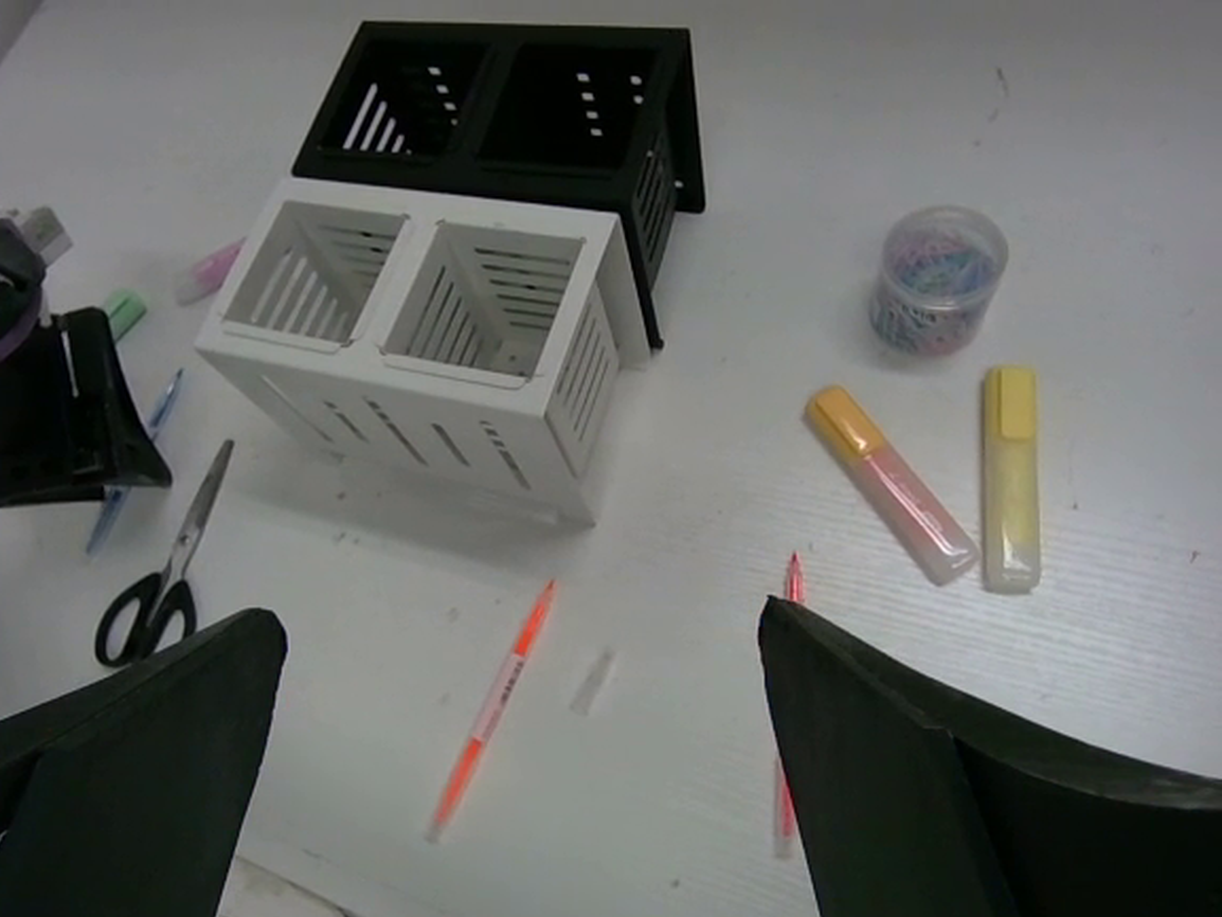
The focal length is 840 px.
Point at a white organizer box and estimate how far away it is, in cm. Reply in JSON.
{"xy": [443, 337], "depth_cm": 42.8}
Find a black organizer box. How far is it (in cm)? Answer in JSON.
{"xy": [547, 115], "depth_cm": 46.4}
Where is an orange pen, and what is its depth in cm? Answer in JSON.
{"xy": [513, 666], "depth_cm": 44.5}
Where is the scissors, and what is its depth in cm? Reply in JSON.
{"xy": [159, 594], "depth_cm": 51.3}
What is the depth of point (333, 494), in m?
0.511
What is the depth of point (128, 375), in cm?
58.4
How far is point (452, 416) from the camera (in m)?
0.380
